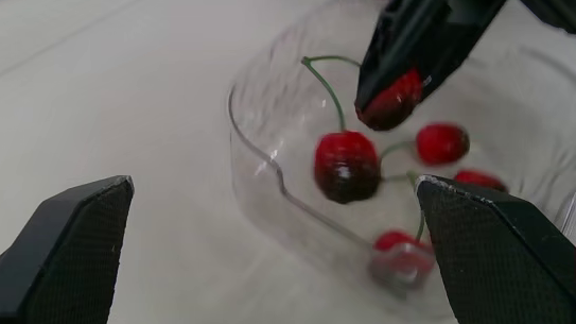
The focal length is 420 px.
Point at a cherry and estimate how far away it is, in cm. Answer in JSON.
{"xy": [442, 142], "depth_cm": 24.5}
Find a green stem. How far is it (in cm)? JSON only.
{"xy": [341, 113], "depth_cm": 28.9}
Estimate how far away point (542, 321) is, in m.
0.06
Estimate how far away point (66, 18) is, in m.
0.36
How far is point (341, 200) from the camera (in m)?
0.24
